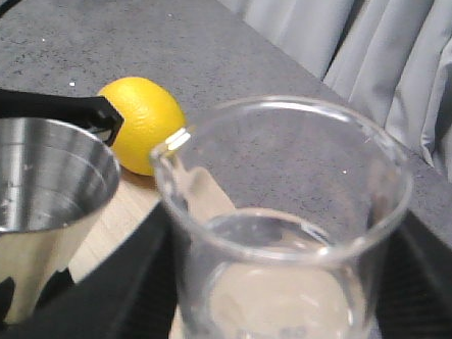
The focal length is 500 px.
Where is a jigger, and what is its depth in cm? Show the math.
Pixel: (36, 181)
Endpoints: (36, 118), (36, 302)
Span in pixels = 302 - 118 = 184 px
Physical span: about 5.3 cm
Depth = focal length * physical span / span in pixels = 500 * 5.3 / 184 = 14.4 cm
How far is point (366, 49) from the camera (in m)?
0.68
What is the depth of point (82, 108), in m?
0.23
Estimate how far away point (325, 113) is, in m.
0.12
